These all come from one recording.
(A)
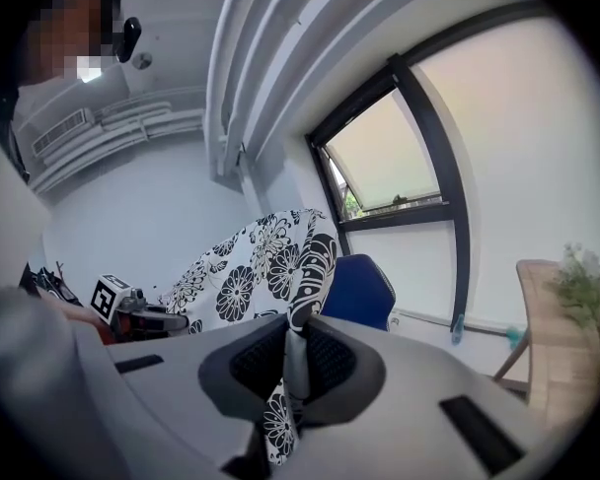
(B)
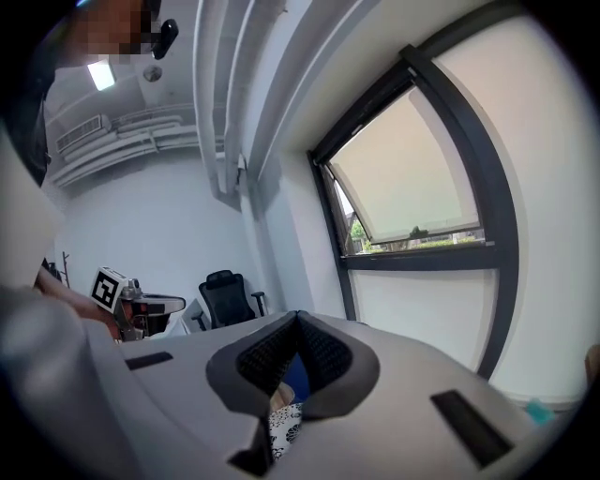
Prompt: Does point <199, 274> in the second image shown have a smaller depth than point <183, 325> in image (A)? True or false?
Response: false

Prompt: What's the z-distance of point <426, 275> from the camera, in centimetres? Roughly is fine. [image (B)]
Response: 54

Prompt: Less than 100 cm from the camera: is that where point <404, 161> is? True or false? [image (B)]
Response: true

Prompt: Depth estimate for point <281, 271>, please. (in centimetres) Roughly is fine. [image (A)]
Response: 15

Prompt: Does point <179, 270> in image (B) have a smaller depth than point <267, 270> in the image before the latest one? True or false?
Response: false

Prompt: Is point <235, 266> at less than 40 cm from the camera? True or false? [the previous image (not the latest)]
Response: true

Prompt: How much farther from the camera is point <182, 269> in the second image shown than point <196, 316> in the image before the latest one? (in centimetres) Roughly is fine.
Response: 113

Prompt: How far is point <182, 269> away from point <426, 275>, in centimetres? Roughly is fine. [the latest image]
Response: 214

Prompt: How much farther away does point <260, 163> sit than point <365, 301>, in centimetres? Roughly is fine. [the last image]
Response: 38

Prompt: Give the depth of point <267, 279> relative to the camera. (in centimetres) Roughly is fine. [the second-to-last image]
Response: 16

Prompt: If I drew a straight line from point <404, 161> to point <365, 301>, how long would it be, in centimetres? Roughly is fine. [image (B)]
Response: 94

